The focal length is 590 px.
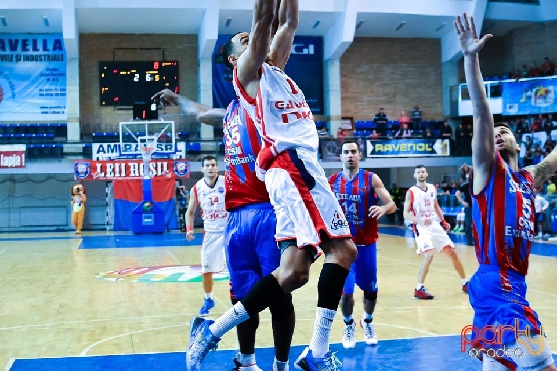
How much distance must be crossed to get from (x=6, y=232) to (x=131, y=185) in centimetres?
705

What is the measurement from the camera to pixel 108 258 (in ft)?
43.3

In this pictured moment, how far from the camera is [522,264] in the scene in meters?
2.99

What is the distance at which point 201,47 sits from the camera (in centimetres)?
2514

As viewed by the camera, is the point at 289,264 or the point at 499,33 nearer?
the point at 289,264

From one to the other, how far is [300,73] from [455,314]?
2180 cm

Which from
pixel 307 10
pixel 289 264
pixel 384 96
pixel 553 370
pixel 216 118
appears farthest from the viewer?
pixel 384 96

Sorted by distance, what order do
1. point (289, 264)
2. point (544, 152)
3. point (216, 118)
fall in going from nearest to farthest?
point (289, 264) < point (216, 118) < point (544, 152)

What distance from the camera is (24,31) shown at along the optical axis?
1005 inches

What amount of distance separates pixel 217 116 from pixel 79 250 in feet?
39.7

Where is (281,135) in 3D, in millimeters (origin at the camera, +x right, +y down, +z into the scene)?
(18, -285, 3395)

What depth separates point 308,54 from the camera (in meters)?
27.2

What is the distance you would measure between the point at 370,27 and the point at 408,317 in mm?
22434

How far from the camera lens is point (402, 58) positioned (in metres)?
28.8

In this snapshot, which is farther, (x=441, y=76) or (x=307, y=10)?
(x=441, y=76)

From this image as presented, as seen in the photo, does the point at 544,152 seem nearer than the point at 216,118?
No

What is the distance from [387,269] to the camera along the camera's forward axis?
1077 centimetres

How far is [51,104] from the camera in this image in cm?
2578

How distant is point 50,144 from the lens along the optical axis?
2359 centimetres

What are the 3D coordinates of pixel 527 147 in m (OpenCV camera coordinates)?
(9.39, -1.43, 22.23)

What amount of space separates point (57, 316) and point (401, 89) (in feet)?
80.0

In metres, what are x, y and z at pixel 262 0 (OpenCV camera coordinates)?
(-0.09, -1.05, 3.35)

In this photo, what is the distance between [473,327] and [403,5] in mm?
23823
